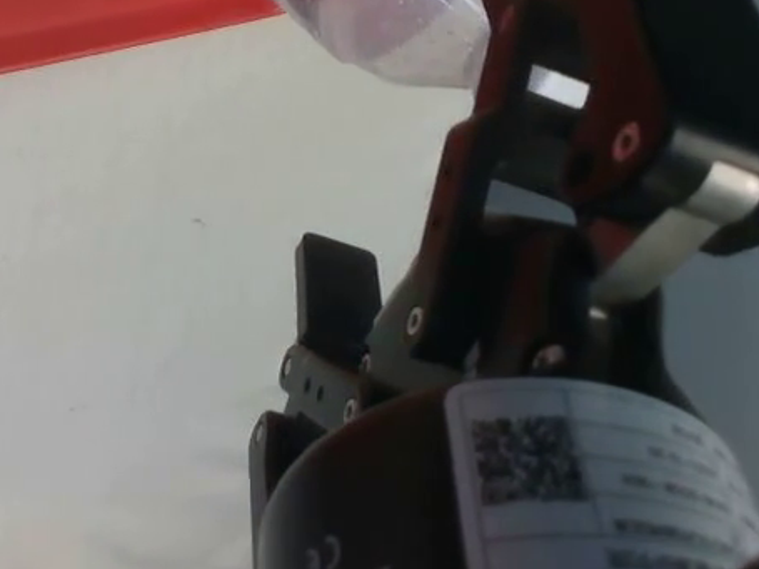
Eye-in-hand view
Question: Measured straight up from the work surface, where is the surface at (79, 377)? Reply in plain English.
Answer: Its height is 0.0cm.

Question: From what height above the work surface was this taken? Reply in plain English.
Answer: The camera is at 35.8cm.

